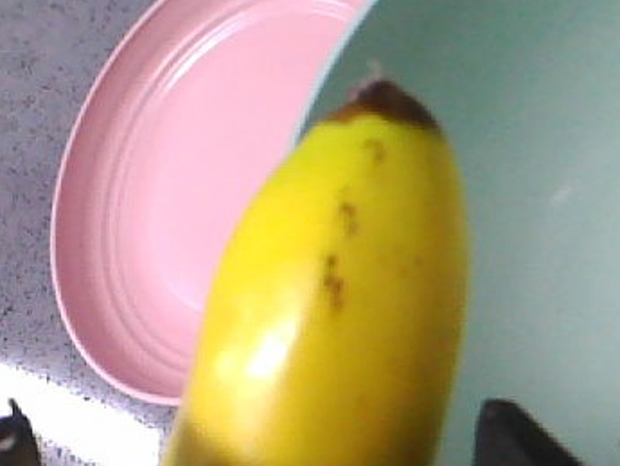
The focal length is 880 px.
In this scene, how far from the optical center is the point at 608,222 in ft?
0.860

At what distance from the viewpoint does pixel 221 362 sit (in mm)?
112

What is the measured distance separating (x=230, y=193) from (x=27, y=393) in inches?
5.77

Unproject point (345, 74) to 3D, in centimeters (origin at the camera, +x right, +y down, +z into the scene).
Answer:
(1.0, -4.2, 23.6)

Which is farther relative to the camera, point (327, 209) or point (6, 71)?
point (6, 71)

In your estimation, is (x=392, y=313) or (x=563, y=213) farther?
(x=563, y=213)

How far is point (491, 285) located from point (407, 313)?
6.25 inches

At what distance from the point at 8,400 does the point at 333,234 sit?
35.7cm

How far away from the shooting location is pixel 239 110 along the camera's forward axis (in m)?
0.383

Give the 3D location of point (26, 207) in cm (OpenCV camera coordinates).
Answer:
(-15.5, -1.4, 47.0)

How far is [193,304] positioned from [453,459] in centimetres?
14.9

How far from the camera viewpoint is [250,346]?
0.110m

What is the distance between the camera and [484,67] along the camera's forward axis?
0.249 metres

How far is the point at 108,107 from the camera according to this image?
42.4cm

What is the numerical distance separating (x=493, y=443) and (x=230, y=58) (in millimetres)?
315

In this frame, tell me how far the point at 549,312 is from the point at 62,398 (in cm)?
23.6

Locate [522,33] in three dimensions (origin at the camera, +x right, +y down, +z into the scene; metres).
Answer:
(0.057, -0.054, 0.245)

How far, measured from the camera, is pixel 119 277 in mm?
397

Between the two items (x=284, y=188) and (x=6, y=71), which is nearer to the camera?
(x=284, y=188)

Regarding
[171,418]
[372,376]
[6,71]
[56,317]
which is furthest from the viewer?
[6,71]

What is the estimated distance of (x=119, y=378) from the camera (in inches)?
14.10

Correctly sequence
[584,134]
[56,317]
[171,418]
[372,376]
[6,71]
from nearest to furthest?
[372,376] < [584,134] < [171,418] < [56,317] < [6,71]

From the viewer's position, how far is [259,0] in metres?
0.386
